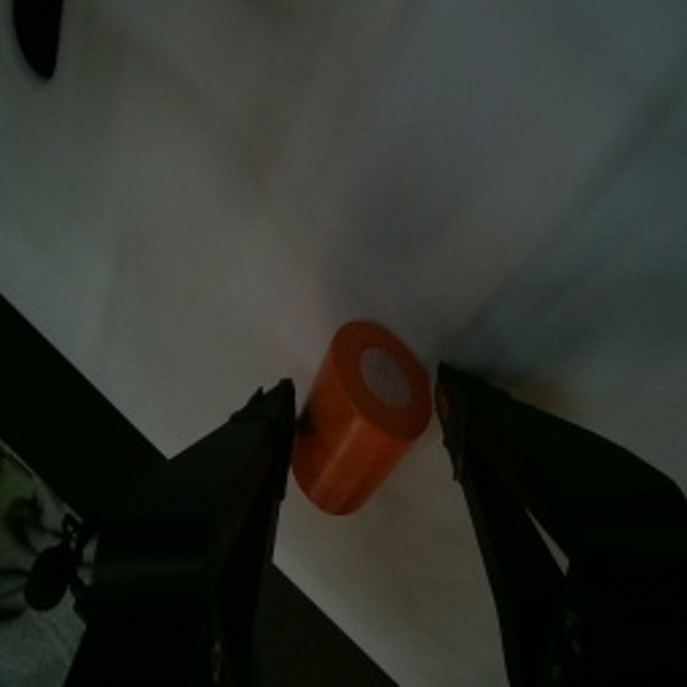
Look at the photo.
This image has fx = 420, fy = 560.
What distance is the surface at (449, 358) from the camera at? A rough figure will do. It's 0.12 m away.
